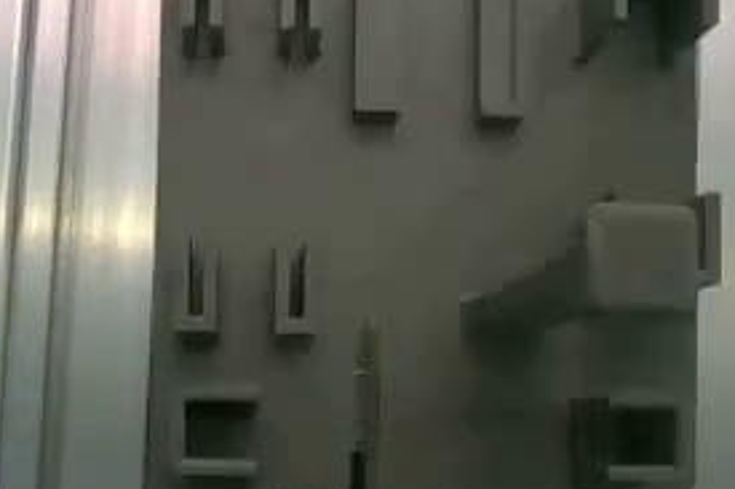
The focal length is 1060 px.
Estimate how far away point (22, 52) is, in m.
0.41
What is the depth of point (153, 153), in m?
0.41
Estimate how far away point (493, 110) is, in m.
0.39
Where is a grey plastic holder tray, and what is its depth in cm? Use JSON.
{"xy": [428, 134], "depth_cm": 40.2}
